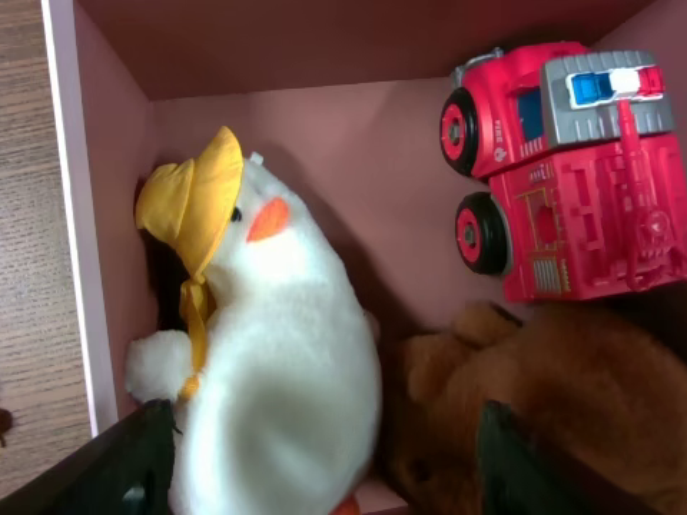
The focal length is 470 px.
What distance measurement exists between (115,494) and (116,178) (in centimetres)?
9.0

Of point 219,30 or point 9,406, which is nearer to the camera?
point 219,30

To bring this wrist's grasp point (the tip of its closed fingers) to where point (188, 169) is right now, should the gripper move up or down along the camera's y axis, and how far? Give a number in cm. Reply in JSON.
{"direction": "up", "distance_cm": 6.3}

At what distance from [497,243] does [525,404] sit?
6.1 cm

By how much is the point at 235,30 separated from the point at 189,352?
4.04 inches

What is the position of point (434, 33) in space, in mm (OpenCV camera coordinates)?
(33, -82, 170)

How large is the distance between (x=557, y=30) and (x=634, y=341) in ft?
0.39

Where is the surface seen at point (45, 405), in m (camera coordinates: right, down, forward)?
(-0.122, 0.061, 0.185)

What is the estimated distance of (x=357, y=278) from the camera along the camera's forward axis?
203mm

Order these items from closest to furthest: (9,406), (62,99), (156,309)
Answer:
(62,99), (156,309), (9,406)

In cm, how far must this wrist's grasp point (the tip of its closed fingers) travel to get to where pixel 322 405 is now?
4.2

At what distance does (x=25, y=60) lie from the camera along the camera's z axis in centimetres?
18.9

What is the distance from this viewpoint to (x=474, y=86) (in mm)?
174

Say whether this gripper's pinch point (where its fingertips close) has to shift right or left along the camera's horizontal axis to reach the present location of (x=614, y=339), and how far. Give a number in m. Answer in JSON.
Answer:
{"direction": "right", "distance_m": 0.086}

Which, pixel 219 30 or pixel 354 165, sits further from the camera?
pixel 354 165

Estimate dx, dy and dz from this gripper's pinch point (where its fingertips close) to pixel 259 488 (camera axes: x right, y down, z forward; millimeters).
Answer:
(-18, 28, 27)

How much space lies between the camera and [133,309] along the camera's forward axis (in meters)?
0.13

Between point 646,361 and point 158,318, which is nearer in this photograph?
point 646,361

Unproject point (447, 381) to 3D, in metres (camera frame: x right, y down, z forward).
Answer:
(0.033, 0.039, 0.149)

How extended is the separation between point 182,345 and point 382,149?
0.12 meters

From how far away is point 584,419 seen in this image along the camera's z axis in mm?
130

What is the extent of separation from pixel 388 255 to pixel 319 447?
9.6 centimetres

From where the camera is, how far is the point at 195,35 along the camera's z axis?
5.81 inches

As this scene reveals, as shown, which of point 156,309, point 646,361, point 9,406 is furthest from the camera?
point 9,406

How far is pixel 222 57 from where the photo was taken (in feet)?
0.54

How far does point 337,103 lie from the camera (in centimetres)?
20.5

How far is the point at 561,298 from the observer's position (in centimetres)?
14.9
